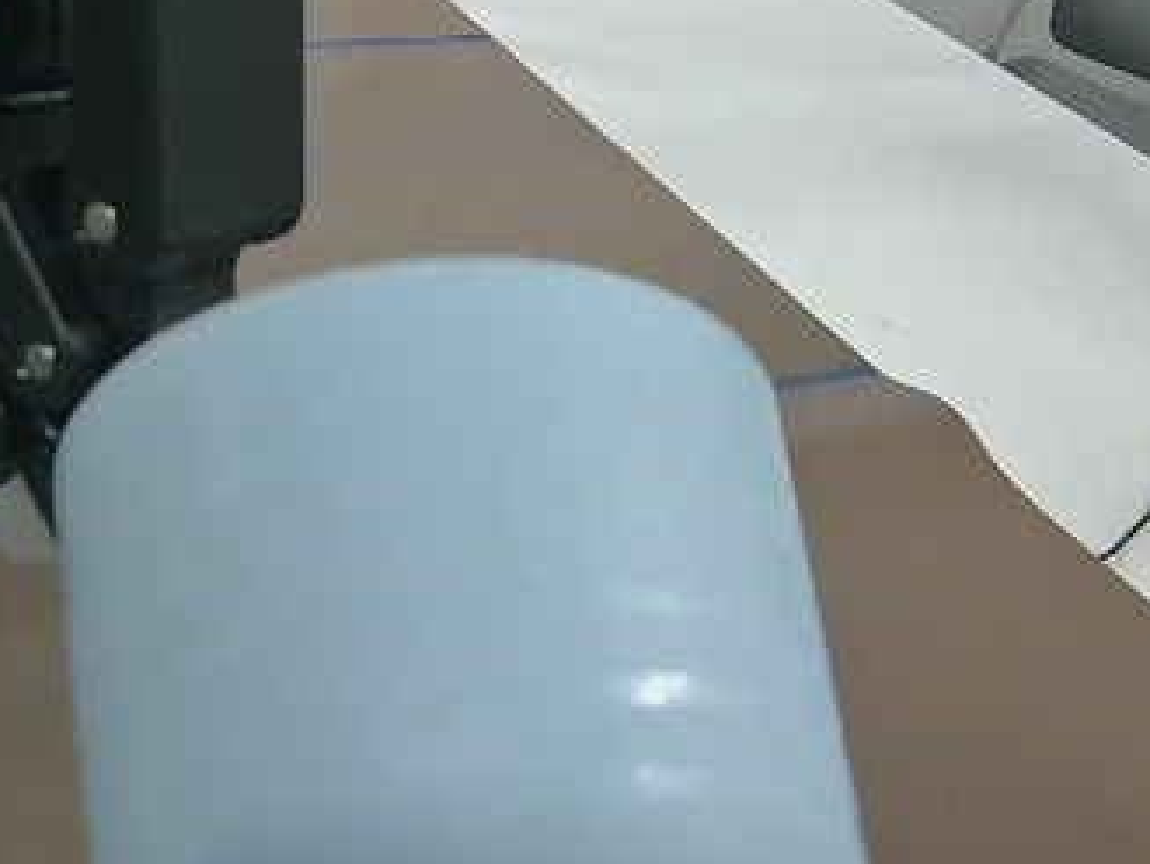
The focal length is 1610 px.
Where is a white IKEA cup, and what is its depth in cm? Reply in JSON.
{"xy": [458, 705], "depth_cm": 13.5}
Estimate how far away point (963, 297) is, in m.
1.158
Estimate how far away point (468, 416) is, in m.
0.145
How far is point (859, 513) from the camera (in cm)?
73.0
